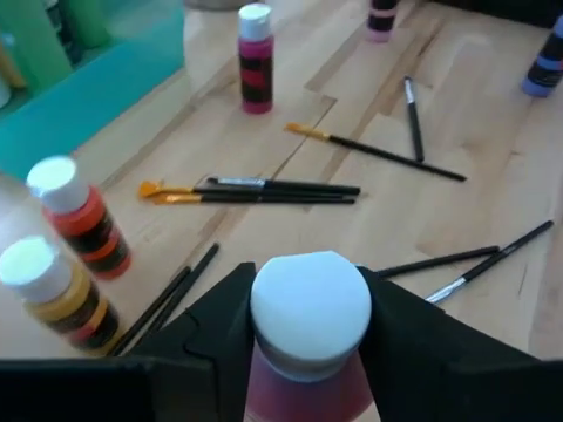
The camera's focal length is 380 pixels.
Q1. hey which is further back, the surface at (540, 210) or the surface at (150, 93)
Answer in a sentence.
A1. Depth comparison of the surface at (540, 210) and the surface at (150, 93): the farther is the surface at (150, 93).

Q2. The surface at (49, 287) — depth in cm? Answer in a sentence.
A2. From where the picture was taken, the surface at (49, 287) is about 18.9 centimetres away.

Q3. Tell me the distance between the camera and the surface at (324, 345). Give it in cm. Answer in a sentence.
A3. In camera coordinates, the surface at (324, 345) has a depth of 8.2 centimetres.

Q4. Can you tell if the surface at (497, 252) is more than 10 centimetres away from the camera? (yes/no)
A4. yes

Q5. For this image, is the camera closer to the surface at (426, 188) or not, when compared with the surface at (124, 291)? (yes/no)
A5. no

Q6. How distant is the surface at (49, 287) from the surface at (540, 210) in cm? Answer in a sentence.
A6. The straight-line distance between the surface at (540, 210) and the surface at (49, 287) is 38.9 centimetres.

Q7. In three-dimensional space, how far apart are the surface at (324, 345) and the surface at (124, 291) in cm? Reply in plain English.
A7. Straight-line distance, the surface at (324, 345) to the surface at (124, 291): 24.8 centimetres.

